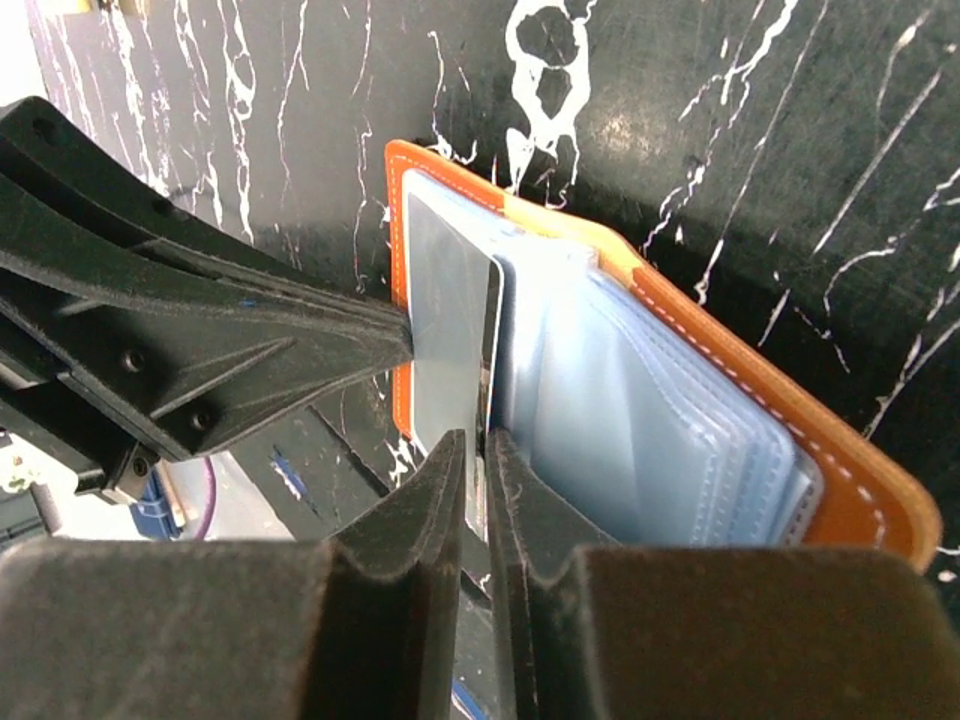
Measured from the fingertips, the grey card at (450,315) is 0.03 meters away.
